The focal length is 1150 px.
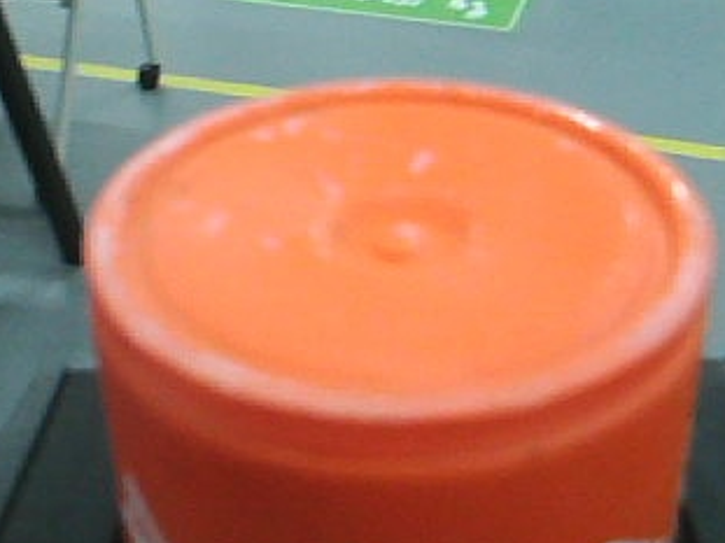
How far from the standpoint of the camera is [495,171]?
89 millimetres

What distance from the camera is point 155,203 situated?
3.44 inches

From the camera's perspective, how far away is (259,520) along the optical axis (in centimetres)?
7.5

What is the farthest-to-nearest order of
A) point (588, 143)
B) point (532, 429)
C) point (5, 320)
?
point (5, 320) > point (588, 143) > point (532, 429)

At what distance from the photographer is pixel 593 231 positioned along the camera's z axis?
0.275 ft

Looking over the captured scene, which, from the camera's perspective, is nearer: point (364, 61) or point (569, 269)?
point (569, 269)

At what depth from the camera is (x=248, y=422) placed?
0.238 feet

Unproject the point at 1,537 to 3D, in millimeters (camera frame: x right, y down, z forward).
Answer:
(-26, 19, 87)

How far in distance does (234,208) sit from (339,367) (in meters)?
0.018

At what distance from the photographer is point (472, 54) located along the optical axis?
2639 millimetres

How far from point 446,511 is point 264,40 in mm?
2702

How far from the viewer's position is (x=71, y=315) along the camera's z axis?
1832mm

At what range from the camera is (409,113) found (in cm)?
9.5

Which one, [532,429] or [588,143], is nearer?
[532,429]

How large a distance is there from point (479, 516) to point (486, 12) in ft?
9.375

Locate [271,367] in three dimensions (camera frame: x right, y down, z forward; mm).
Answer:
(-6, 6, 74)

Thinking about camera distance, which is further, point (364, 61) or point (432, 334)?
point (364, 61)

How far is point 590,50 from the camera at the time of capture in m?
2.650

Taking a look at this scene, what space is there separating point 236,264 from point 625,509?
30mm

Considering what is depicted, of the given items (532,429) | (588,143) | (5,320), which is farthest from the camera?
(5,320)

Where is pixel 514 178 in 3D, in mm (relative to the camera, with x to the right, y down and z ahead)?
(12, -7, 89)
